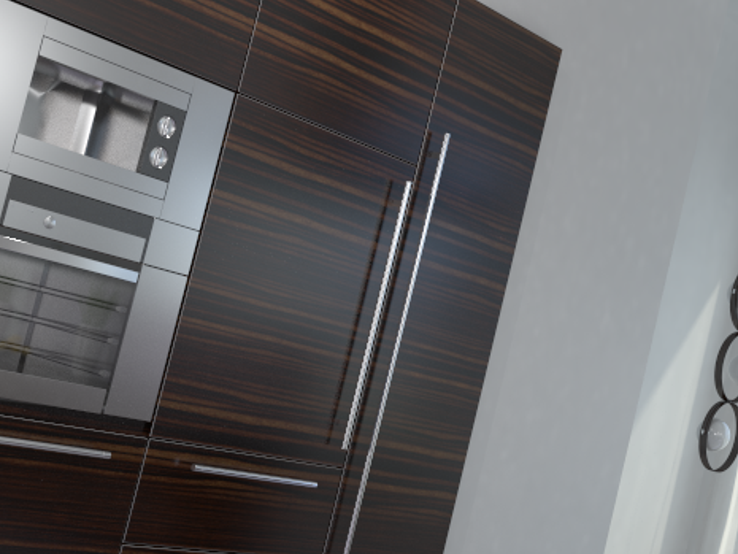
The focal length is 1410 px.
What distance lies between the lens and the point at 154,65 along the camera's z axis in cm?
377

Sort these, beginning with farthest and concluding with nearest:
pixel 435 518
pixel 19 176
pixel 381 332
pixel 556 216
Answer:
pixel 556 216 → pixel 435 518 → pixel 381 332 → pixel 19 176

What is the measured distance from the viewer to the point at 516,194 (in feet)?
16.2

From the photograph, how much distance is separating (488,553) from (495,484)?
0.26 m

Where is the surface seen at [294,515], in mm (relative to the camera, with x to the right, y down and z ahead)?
(-230, 736, 4374)

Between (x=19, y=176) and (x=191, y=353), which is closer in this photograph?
(x=19, y=176)

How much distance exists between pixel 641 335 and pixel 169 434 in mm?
2453

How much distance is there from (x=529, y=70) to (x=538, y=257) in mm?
713

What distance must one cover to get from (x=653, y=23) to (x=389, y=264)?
1.78 metres

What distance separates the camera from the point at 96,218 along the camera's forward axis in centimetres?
371

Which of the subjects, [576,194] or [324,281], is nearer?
[324,281]

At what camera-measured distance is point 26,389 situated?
3.63 meters

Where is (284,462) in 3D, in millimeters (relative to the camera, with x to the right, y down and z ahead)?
(-256, 566, 4314)

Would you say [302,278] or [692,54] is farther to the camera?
[692,54]

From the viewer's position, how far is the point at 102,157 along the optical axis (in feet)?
12.9

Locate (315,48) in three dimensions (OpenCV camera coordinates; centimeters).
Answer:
(-16, -68, 418)

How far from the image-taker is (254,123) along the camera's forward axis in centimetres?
405

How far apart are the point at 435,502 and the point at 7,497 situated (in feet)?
5.57

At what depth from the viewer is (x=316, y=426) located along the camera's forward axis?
14.4ft

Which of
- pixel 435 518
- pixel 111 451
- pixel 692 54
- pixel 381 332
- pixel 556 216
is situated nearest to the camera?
pixel 111 451

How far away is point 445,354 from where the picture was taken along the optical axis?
479 centimetres

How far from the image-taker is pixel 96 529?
12.6ft

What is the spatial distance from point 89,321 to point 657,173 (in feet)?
9.11
